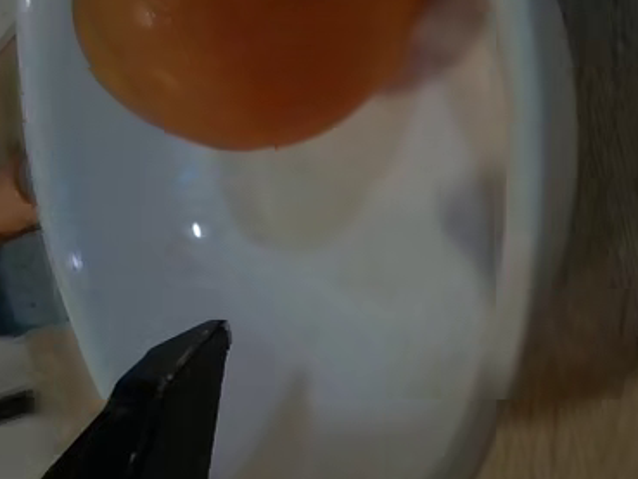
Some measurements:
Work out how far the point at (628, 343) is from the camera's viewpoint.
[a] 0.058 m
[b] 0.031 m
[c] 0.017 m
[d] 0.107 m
d
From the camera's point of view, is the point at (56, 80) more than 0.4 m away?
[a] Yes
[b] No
b
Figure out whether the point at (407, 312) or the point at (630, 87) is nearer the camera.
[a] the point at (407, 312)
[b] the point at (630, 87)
b
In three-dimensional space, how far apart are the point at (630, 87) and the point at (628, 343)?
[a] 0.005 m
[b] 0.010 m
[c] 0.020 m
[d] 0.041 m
d
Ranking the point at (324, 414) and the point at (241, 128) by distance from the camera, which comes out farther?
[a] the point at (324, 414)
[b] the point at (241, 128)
a
